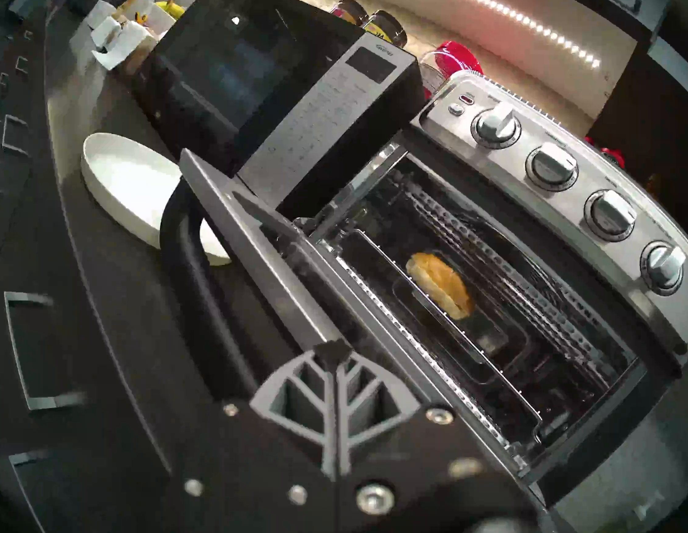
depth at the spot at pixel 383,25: 22.1 in
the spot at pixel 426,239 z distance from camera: 13.9 in
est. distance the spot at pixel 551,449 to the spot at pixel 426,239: 9.9 in
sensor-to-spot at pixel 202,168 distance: 7.5 in
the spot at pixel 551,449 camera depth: 9.5 in
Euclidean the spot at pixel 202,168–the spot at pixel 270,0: 16.5 in
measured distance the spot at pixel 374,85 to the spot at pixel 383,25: 14.7 in
